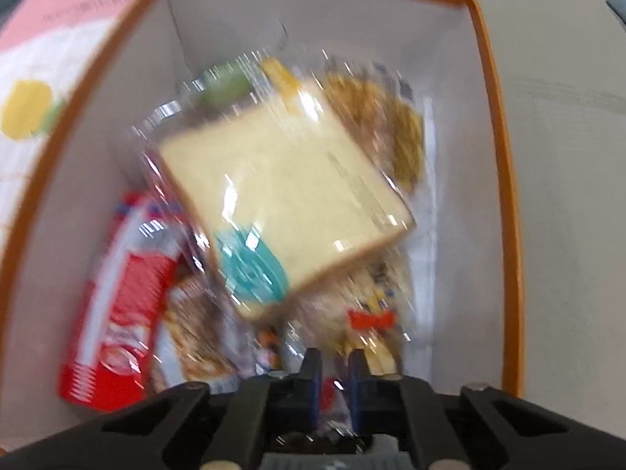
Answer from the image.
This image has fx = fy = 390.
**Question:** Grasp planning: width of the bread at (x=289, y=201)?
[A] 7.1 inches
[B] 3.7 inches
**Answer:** B

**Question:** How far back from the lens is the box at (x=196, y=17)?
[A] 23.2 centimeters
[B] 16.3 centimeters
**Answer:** A

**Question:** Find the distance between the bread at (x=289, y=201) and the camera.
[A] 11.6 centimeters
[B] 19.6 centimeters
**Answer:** B

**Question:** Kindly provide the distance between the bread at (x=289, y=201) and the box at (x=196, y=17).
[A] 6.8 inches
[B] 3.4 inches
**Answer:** A

